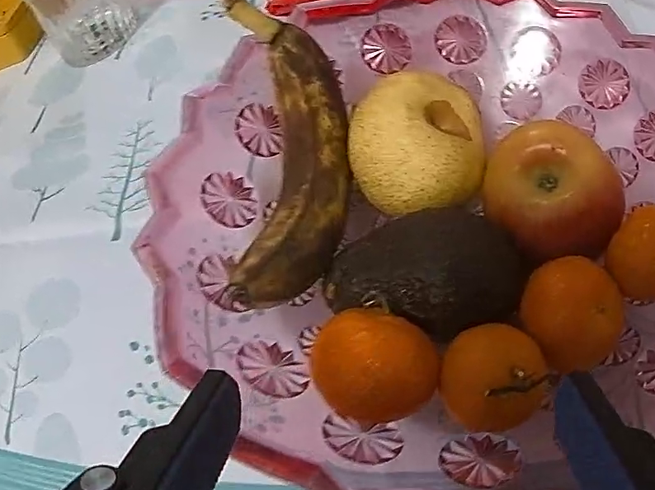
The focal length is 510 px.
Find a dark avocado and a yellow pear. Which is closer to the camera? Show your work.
Dark avocado: at (445, 271), depth: about 18.9 cm
Yellow pear: at (414, 133), depth: about 21.2 cm
Compare the depths: 18.9 < 21.2
Closer to the camera: dark avocado
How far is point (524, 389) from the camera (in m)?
0.161
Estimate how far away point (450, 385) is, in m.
0.170
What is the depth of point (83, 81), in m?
0.352
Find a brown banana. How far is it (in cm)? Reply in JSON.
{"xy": [290, 252], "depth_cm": 19.7}
